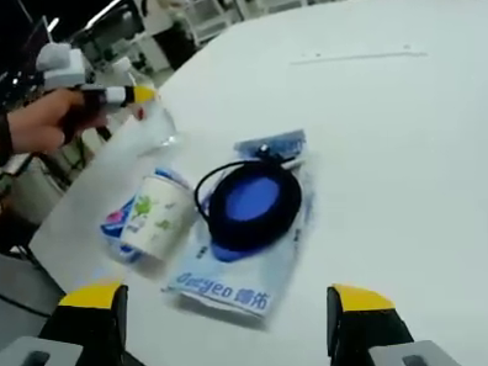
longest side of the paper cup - 84 mm
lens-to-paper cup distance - 275 mm
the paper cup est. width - 57 mm
